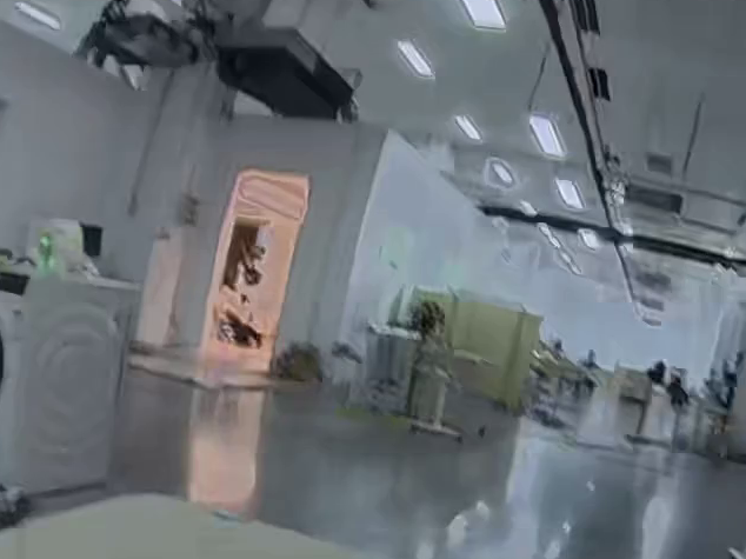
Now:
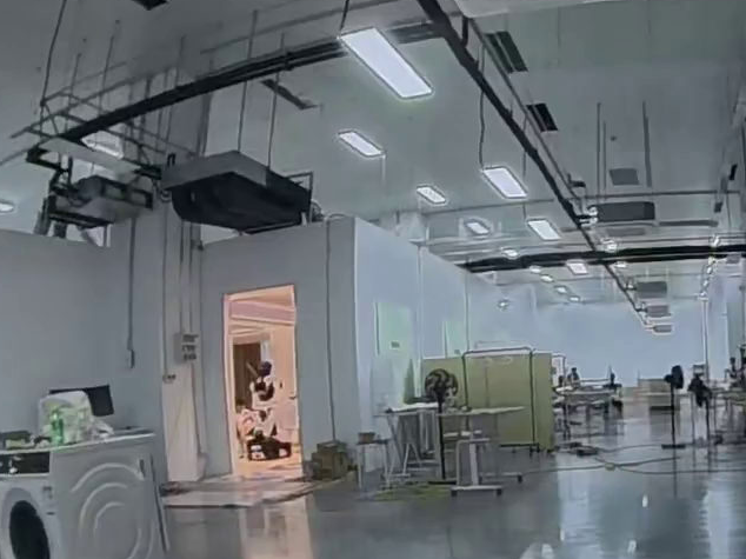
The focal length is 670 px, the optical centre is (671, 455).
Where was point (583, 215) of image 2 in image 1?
[609, 190]
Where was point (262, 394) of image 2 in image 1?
[249, 279]
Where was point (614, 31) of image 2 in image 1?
[697, 20]
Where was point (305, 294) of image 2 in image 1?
[318, 191]
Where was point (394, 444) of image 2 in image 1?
[366, 363]
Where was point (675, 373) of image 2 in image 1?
[657, 369]
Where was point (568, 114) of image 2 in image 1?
[626, 88]
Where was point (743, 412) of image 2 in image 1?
[711, 425]
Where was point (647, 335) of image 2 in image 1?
[637, 325]
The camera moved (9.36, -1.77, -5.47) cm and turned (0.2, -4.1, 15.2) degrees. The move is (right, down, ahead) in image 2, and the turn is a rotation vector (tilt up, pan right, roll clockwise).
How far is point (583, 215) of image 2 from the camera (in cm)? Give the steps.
In image 1: (609, 190)
Lens distortion: too large to triangulate
Depth by eye ≈ 801.9 cm
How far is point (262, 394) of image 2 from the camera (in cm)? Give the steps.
In image 1: (249, 279)
Lens distortion: too large to triangulate
Depth by eye ≈ 718.8 cm
